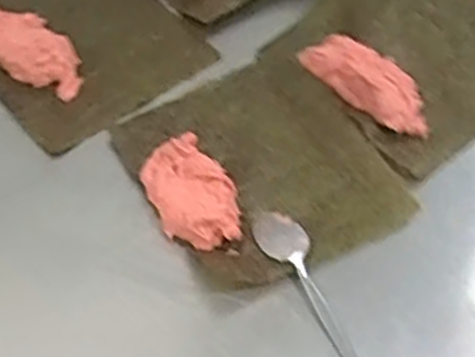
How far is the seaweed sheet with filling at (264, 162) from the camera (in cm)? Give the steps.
Edge pixels: (192, 256), (389, 165)
True span ≈ 17.8 cm
Span in the image = √((389 − 192)² + (256 − 165)²) = 217 px
Focal length ≈ 770 px
Depth = focal length × true span ÷ span in the image = 770 × 17.8 ÷ 217 = 63.2 cm
